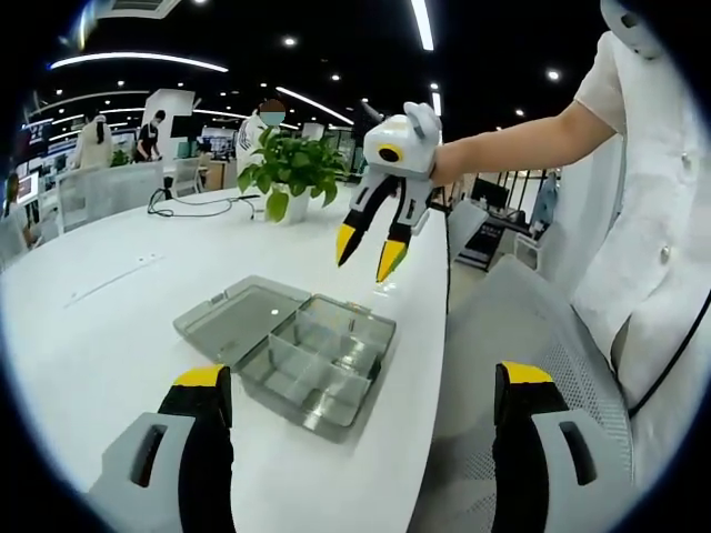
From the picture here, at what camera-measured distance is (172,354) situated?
197 mm

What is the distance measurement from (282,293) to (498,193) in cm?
337.9

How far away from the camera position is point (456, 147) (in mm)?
275

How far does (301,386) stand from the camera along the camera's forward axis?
21.9cm

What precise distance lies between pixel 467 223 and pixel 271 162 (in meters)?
1.05

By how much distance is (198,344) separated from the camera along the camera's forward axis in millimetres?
196

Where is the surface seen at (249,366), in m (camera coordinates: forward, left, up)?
(0.192, 0.108, -0.099)

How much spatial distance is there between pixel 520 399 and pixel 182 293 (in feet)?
1.39

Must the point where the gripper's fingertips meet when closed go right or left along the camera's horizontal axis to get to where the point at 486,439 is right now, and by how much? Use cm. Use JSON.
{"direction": "right", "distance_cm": 11.8}

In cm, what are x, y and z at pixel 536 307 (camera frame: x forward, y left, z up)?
(23.1, -22.0, -5.3)

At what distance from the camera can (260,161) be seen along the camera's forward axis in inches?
26.16

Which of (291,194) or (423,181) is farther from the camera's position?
(291,194)

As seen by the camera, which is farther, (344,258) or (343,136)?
(343,136)

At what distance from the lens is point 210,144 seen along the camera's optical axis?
3884mm

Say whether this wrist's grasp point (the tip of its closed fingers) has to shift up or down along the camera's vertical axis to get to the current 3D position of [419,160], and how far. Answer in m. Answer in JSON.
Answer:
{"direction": "up", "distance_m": 0.169}

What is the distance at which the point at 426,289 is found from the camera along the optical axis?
485 millimetres

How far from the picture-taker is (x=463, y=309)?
1.233 feet

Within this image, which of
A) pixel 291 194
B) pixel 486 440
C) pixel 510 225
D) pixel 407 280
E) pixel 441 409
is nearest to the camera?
pixel 486 440

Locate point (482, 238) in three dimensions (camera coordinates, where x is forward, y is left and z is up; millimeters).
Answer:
(2761, -1593, 350)

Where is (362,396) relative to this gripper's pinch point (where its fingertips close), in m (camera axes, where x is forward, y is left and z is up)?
(0.089, 0.002, -0.072)

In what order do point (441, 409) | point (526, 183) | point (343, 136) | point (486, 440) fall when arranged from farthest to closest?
point (343, 136) → point (526, 183) → point (441, 409) → point (486, 440)

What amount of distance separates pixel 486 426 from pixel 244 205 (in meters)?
0.98

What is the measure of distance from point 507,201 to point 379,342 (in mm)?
3400

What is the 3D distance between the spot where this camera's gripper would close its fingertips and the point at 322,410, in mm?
126

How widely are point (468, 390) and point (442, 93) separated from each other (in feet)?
15.39

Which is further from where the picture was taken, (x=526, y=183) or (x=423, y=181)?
(x=526, y=183)

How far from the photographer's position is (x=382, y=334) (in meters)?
0.28
